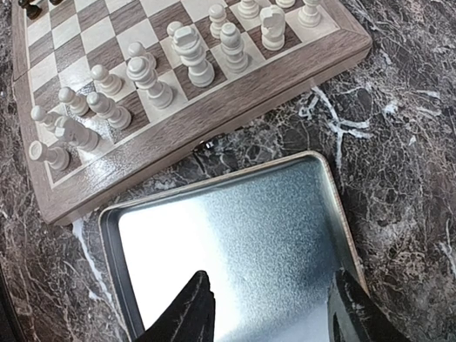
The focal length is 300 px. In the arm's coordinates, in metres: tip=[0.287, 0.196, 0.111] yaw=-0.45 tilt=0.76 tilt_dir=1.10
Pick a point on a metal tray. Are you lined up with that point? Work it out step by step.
Metal tray: pixel (264, 226)
Going straight down, the gripper lands at: (269, 257)
Offset right in the image ≈ -0.004 m
Offset up in the image ≈ 0.022 m
Image right, in the arm's axes = (cos(yaw), sin(yaw)) = (cos(-0.45), sin(-0.45)) = (0.900, -0.435)
Image up, in the arm's axes = (-sin(yaw), cos(yaw)) = (0.435, 0.900)
Move = offset right × image right + offset up × image up = -0.004 × (0.900, -0.435) + 0.022 × (0.435, 0.900) = (0.006, 0.022) m
Goal = tip + move = (0.287, 0.196) + (0.006, 0.022) = (0.293, 0.218) m
Distance to move = √(0.006² + 0.022²) = 0.023 m
Lined up (within 0.02 m)? 0.023 ≥ 0.02, so no
